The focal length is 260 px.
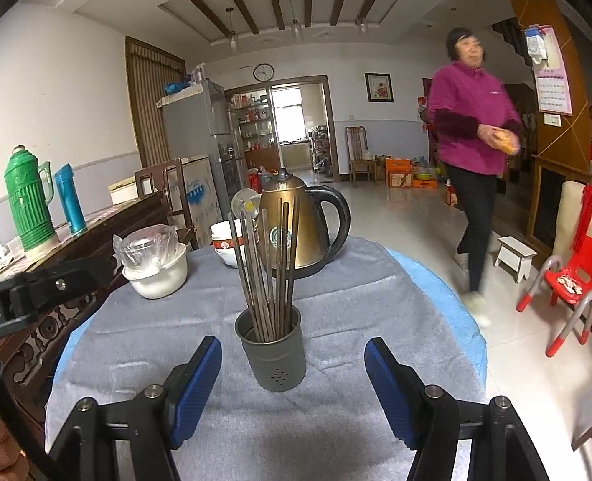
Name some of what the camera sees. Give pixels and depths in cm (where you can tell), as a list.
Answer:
- brass-coloured kettle (303,228)
- grey metal holder (271,353): 26.8 cm
- grey cloth (245,457): 21.1 cm

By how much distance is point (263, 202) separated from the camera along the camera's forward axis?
547mm

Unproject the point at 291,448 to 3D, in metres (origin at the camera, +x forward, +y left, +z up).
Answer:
(0.221, 0.003, -0.233)

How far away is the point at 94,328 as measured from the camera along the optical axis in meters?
0.45

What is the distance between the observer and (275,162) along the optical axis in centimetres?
453.5

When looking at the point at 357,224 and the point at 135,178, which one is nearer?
the point at 135,178

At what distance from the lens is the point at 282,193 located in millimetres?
523

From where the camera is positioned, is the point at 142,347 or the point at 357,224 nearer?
the point at 142,347

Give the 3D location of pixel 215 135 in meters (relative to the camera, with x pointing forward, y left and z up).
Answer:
(2.697, 0.911, 1.231)

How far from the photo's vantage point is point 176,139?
104.55 inches

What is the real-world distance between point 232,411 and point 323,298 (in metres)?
0.28

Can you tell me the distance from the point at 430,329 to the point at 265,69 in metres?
4.79

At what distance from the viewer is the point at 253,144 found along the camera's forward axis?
446.8 cm

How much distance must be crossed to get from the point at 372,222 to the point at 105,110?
2802 millimetres

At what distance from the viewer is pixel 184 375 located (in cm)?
8.0

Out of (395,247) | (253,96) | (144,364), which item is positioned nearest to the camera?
(144,364)

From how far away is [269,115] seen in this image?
14.177 feet

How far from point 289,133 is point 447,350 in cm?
485.5
